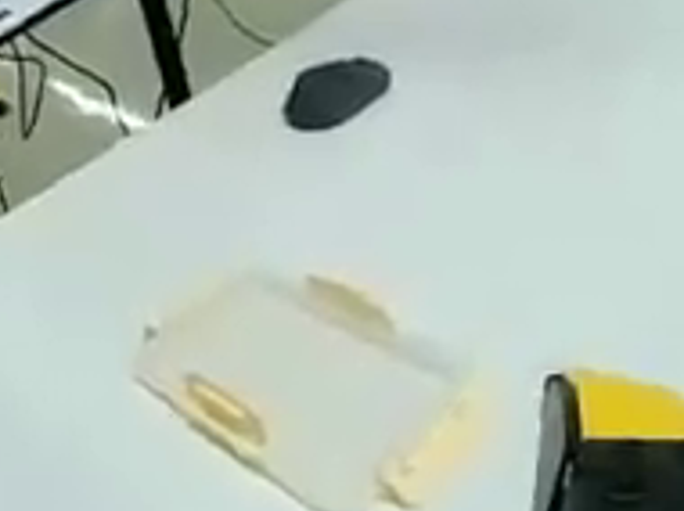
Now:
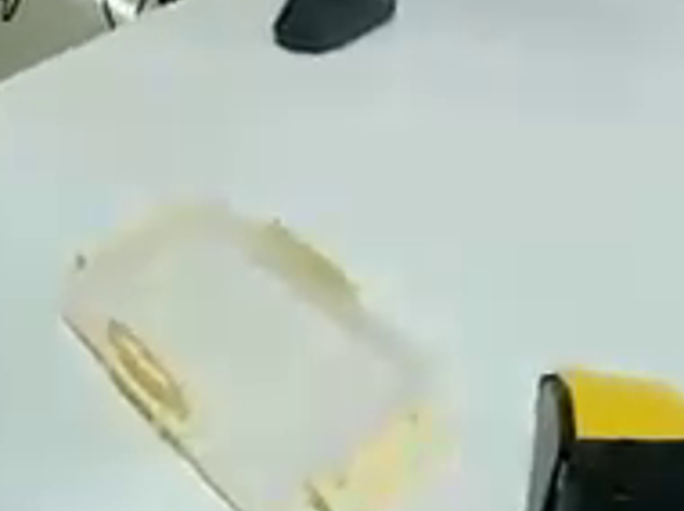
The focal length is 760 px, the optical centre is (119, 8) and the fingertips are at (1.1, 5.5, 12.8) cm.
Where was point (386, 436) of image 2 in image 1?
[438, 431]
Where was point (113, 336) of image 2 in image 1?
[189, 386]
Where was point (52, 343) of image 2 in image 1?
[129, 402]
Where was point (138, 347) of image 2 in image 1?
[214, 390]
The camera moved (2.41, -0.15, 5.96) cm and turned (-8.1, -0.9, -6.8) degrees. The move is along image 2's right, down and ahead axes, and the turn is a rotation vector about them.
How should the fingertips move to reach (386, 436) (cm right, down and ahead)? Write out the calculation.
In image 1: (438, 431)
Lens distortion: too large to triangulate
Depth ≈ 26.7 cm
Right of the camera ≈ 11.1 cm
Down from the camera ≈ 17.9 cm
From the fingertips = (right, down, depth) - fingertips = (11.1, 17.9, 26.7) - (1.1, 5.5, 12.8) = (10.0, 12.4, 13.9) cm
Would closing now pinch that exact spot? no
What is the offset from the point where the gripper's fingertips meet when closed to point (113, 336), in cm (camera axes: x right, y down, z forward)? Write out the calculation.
In image 1: (189, 386)
Lens distortion: too large to triangulate
Depth ≈ 32.0 cm
Right of the camera ≈ -0.3 cm
Down from the camera ≈ 14.8 cm
From the fingertips = (right, down, depth) - fingertips = (-0.3, 14.8, 32.0) - (1.1, 5.5, 12.8) = (-1.4, 9.3, 19.2) cm
Would closing now pinch that exact spot? no
